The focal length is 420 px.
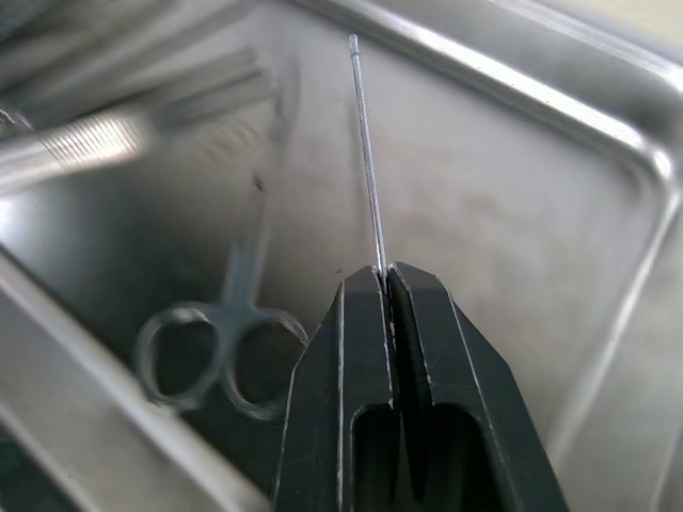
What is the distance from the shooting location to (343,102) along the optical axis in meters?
0.164

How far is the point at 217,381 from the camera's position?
4.24 inches

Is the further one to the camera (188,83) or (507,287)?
(188,83)

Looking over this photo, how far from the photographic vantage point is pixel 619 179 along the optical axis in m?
0.146

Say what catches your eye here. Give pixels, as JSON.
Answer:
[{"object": "thin silver rod-like instrument", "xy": [368, 160]}]

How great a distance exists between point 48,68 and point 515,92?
18.7cm

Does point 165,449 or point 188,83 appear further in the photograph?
point 188,83

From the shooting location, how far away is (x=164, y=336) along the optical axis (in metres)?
0.112

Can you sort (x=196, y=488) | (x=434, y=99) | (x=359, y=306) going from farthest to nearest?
(x=434, y=99)
(x=196, y=488)
(x=359, y=306)

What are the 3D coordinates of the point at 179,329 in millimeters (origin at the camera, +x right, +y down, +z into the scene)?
(-44, 21, 114)

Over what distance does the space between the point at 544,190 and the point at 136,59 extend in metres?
0.172

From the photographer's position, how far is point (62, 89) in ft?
0.544

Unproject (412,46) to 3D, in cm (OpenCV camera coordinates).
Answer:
(2.9, -8.3, 16.7)

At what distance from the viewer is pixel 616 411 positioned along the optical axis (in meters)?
0.103

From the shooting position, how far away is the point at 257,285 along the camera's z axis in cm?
12.2

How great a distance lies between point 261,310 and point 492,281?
0.069m

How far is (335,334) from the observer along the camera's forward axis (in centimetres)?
6.9

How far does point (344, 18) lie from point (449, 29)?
0.044 metres
